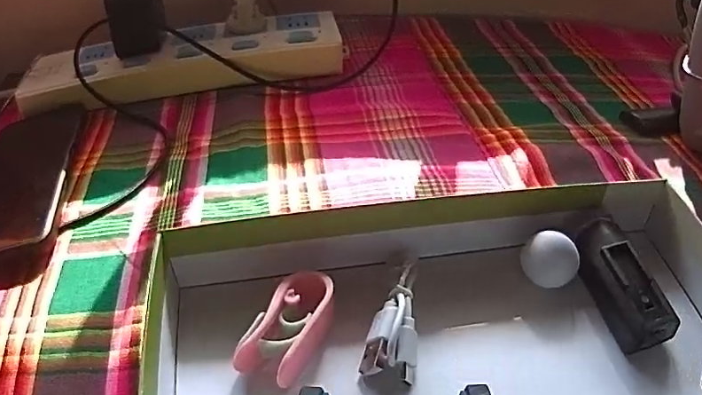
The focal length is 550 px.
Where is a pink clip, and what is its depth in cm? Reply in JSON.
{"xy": [295, 319], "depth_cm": 21.4}
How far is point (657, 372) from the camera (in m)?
0.21
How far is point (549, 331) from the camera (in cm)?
22.5
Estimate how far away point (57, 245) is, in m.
0.25
